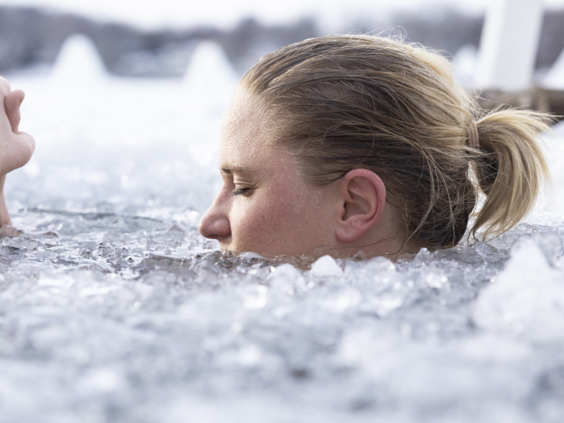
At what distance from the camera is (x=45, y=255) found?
133 centimetres

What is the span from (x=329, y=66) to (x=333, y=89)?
0.22ft

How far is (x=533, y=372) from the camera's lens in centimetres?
66

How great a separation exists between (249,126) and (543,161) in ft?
2.69

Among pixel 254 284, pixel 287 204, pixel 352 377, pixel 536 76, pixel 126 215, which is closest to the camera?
pixel 352 377

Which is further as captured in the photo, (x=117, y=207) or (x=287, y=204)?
(x=117, y=207)

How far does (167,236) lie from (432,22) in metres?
10.3

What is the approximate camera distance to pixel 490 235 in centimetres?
154

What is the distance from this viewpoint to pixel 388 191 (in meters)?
1.31

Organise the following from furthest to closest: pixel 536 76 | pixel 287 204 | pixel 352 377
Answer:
pixel 536 76 → pixel 287 204 → pixel 352 377

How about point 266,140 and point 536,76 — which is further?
point 536,76

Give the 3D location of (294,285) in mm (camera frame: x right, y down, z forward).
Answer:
(23, 139, 961)

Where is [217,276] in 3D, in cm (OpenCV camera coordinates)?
(-14, 14, 107)

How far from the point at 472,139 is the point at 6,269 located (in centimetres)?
120

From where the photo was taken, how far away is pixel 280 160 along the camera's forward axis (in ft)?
4.19

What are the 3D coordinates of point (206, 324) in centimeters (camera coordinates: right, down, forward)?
(-12, 18, 80)

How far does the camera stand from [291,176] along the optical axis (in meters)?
1.27

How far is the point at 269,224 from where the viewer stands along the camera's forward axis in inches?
50.7

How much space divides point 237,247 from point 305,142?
1.04ft

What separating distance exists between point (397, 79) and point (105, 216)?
128 cm

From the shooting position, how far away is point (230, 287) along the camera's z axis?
966mm

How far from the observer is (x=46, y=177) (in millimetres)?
2650

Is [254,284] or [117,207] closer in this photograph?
[254,284]
